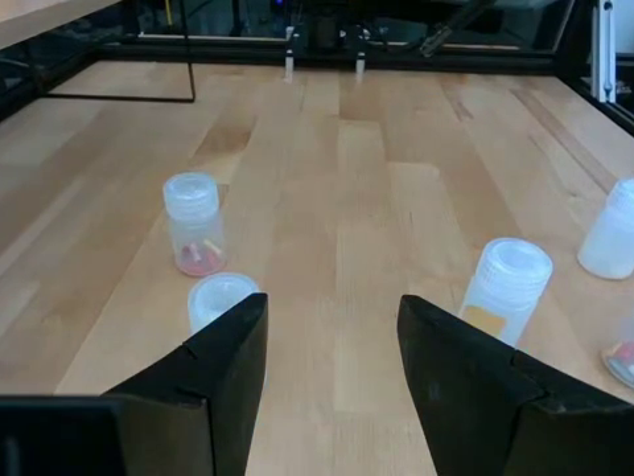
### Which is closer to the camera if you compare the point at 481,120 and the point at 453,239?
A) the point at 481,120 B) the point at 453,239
B)

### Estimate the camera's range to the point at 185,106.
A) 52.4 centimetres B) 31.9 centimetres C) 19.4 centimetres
A)

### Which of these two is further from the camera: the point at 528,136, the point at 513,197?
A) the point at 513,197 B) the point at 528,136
B)

